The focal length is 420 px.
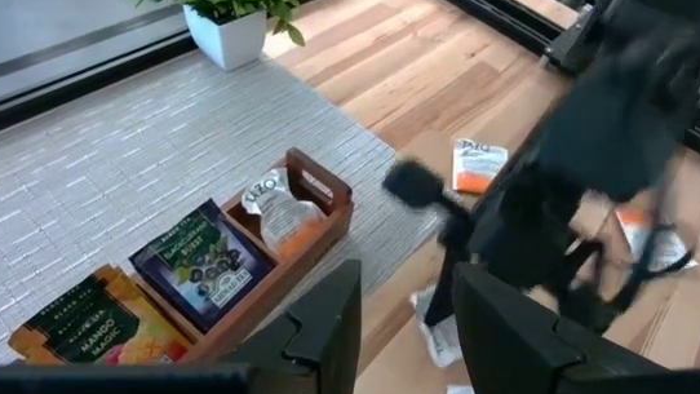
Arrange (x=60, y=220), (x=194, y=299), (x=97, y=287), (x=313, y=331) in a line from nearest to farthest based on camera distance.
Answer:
(x=313, y=331), (x=97, y=287), (x=194, y=299), (x=60, y=220)

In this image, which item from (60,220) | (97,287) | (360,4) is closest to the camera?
(97,287)

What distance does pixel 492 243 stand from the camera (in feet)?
0.79

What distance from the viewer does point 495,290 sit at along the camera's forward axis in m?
0.09

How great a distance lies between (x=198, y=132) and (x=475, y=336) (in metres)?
0.43

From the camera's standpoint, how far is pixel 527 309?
0.07 metres

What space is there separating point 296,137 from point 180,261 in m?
0.21

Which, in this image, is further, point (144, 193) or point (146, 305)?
point (144, 193)

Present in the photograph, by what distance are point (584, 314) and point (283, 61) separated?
445mm

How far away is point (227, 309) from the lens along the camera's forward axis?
0.31 meters

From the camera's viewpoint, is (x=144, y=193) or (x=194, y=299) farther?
(x=144, y=193)

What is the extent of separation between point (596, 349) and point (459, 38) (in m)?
0.64

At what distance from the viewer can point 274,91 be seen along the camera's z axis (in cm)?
50.9

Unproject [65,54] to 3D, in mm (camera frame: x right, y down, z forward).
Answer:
(-1156, -577, 1786)

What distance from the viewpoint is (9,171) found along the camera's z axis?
40.3cm

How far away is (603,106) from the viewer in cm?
19.4

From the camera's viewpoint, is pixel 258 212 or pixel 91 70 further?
pixel 91 70

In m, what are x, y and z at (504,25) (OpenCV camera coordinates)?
(0.243, -0.270, 0.648)

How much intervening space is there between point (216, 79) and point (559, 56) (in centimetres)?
48.0

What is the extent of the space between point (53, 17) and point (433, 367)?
227.1cm

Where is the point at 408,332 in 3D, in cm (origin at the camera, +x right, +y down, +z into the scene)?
(5.1, 11.7, 35.4)

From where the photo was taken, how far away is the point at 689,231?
1.516 ft

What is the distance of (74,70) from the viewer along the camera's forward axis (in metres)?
0.46
